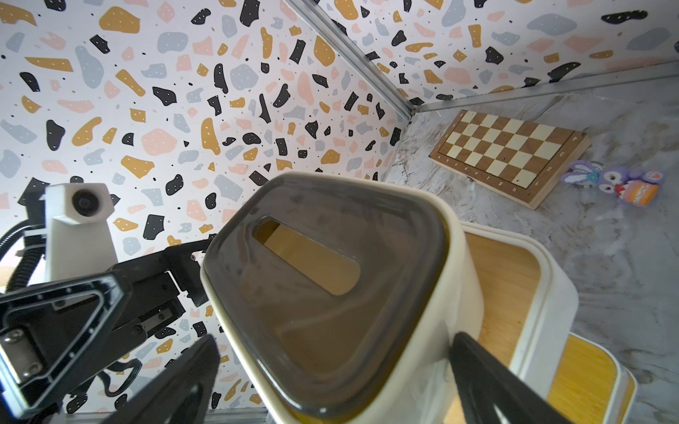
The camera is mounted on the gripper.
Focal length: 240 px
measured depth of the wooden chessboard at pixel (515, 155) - 16.3 in
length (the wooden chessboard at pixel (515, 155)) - 9.3 in
